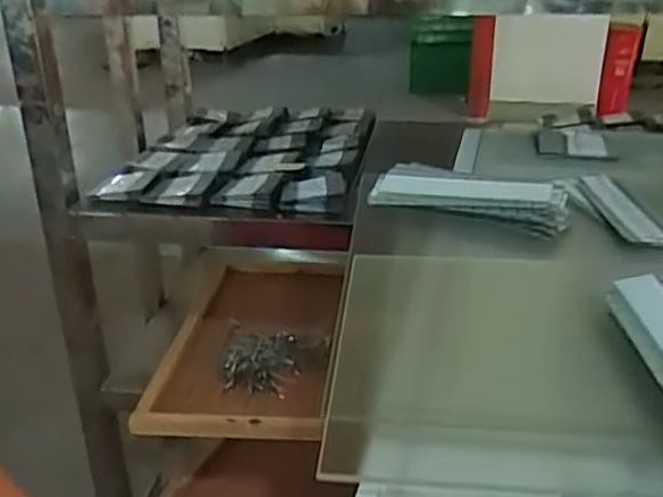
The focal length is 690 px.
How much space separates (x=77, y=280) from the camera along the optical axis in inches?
36.60

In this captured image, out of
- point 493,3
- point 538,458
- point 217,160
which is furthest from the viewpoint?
point 217,160

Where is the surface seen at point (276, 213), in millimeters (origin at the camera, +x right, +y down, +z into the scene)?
(-68, -43, 842)

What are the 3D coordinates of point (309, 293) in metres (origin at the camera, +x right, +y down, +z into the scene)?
(-0.041, 0.082, 1.256)

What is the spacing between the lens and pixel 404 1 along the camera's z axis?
89.7 centimetres

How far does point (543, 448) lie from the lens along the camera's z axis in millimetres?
296

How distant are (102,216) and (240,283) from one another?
18.23 inches

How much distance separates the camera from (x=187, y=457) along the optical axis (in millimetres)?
1053

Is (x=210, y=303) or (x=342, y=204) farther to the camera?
(x=210, y=303)

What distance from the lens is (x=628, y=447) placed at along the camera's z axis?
0.29m

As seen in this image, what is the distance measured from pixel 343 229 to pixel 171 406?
347mm

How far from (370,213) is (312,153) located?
1.593 ft

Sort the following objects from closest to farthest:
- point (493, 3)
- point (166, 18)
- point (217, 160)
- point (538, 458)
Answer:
1. point (538, 458)
2. point (493, 3)
3. point (217, 160)
4. point (166, 18)

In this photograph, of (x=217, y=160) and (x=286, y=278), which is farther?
(x=286, y=278)

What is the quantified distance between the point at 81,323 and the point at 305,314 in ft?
1.42

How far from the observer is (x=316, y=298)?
49.25 inches

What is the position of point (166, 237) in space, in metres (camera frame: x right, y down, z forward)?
(-0.218, -0.014, 0.904)

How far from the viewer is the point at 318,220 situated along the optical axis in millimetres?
825

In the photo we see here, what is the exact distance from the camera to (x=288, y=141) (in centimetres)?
108.3

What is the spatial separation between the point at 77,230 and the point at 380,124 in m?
0.61

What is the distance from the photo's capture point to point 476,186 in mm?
518

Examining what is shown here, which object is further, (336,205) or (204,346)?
(204,346)
